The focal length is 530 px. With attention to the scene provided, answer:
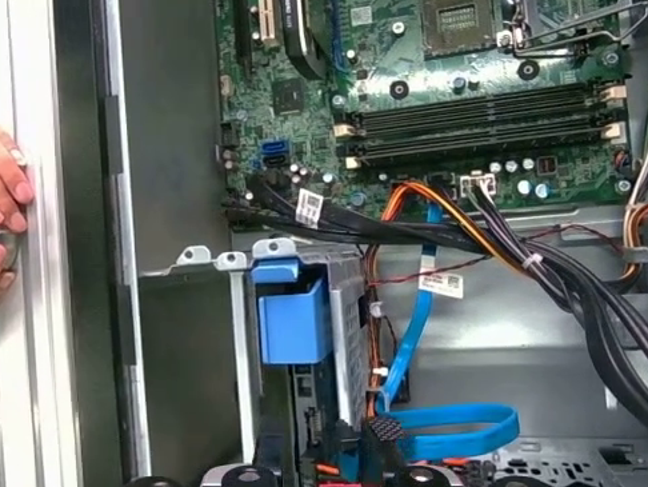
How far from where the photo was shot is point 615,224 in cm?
31.1

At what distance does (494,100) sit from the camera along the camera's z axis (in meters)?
0.314

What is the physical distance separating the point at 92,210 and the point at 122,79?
0.178 feet

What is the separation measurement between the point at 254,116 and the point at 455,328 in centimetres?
19.1

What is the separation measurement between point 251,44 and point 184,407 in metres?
0.233

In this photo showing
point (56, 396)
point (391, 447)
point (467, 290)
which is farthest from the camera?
point (56, 396)

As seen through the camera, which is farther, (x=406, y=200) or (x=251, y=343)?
(x=406, y=200)

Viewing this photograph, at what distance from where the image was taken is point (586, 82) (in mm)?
306

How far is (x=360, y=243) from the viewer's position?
28.3cm

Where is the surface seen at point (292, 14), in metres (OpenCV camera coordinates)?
(-0.017, -0.121, 0.276)

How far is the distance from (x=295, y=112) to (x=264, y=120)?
22mm

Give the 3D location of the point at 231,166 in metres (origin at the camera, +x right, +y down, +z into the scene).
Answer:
(-0.061, -0.051, 0.347)

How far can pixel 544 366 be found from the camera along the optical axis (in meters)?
0.331

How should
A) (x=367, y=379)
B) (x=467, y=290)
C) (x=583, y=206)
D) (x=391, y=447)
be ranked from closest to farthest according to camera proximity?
(x=391, y=447) < (x=367, y=379) < (x=583, y=206) < (x=467, y=290)

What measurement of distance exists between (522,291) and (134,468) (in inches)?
9.57

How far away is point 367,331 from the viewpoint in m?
0.276

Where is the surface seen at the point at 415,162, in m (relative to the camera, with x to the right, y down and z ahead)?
(0.054, -0.049, 0.320)

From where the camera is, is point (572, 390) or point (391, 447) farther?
point (572, 390)

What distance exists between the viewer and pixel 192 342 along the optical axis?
0.970 feet

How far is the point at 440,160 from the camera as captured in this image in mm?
318

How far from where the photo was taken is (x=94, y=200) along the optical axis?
202 millimetres

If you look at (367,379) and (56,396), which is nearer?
(367,379)

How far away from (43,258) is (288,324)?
30.2cm
